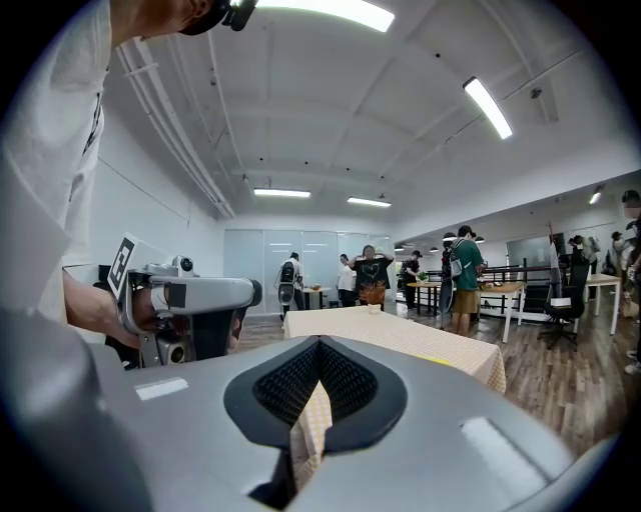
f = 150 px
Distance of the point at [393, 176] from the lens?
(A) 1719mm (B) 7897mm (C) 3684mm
C
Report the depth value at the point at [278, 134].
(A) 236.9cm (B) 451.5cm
A
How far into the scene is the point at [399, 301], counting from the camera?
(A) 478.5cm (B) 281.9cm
A
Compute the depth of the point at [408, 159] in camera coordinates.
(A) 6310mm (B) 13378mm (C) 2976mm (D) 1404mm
C
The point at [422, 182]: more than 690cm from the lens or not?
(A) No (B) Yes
A
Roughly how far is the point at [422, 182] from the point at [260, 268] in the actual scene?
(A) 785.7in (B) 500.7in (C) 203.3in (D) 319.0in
C
